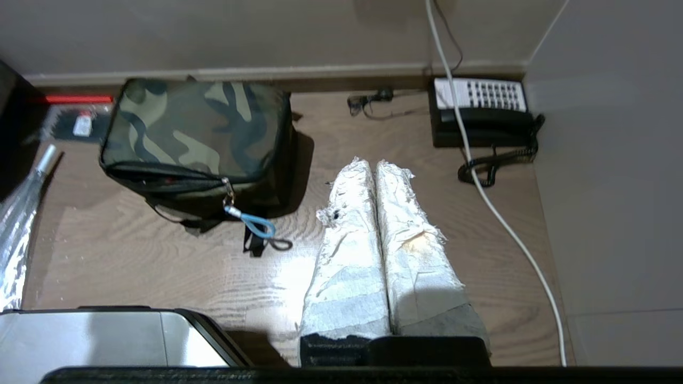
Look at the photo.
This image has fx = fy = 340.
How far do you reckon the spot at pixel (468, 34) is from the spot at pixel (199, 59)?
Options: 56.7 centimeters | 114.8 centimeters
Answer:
56.7 centimeters
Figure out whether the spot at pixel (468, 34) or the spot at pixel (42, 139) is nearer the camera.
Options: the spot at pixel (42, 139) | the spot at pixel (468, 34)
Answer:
the spot at pixel (468, 34)
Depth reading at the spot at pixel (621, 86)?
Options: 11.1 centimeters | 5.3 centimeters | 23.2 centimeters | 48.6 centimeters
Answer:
48.6 centimeters
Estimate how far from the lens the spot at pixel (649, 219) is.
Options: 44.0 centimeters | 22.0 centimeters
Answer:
44.0 centimeters
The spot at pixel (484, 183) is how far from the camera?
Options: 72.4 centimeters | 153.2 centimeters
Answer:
72.4 centimeters
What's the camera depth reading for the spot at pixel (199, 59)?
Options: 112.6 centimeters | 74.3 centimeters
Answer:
74.3 centimeters
